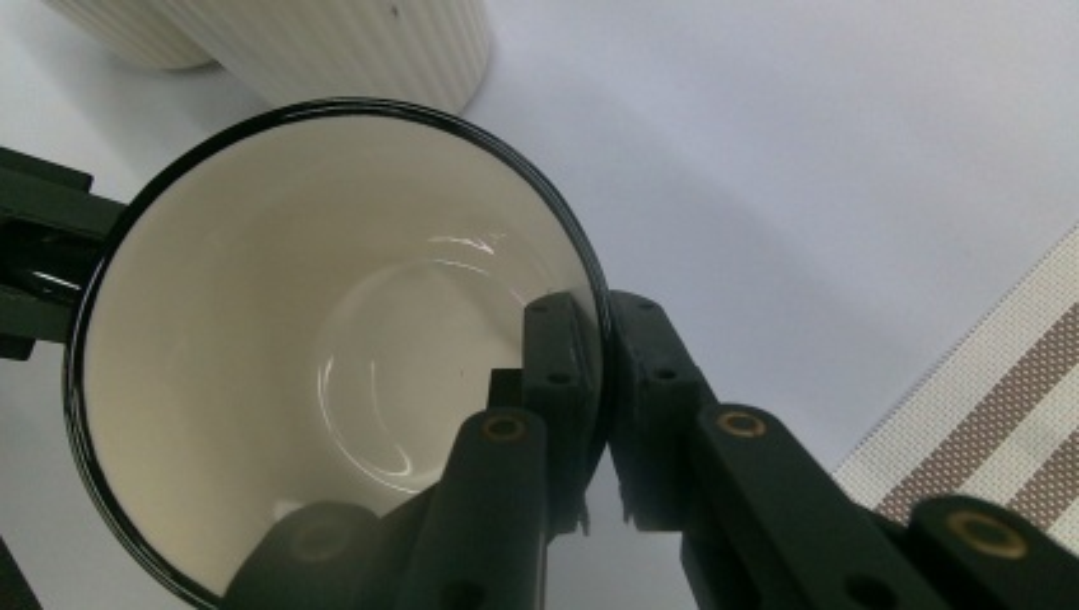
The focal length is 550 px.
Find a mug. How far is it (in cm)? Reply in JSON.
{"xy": [327, 260], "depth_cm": 11.8}
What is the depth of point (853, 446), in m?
0.168
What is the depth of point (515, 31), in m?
0.213
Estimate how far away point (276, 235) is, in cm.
9.9
